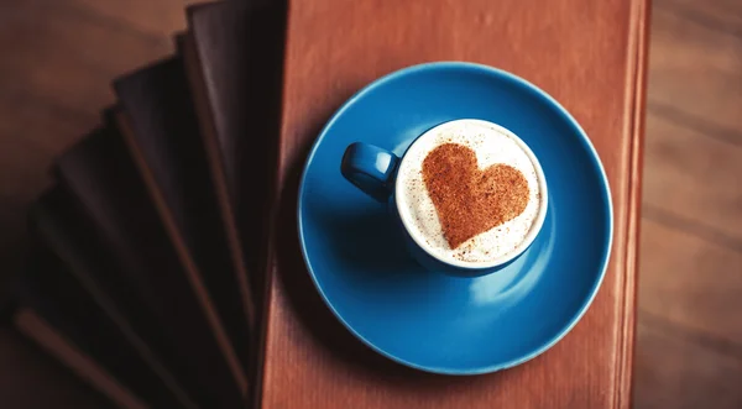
camera range to the coffee = 47.4 cm
the cinnamon powder range from camera = 47.4 cm
sensor-to-blue saucer distance = 50.6 cm
camera distance difference the surface at (x=134, y=85) vs the blue coffee cup at (x=385, y=190) = 26.8 cm
spatial distance the milk foam at (x=486, y=156) to the cinnamon powder at (x=471, y=192) = 1.9 cm
more remote of the surface at (x=247, y=53) and the milk foam = the surface at (x=247, y=53)
depth to the surface at (x=532, y=215) = 47.5 cm
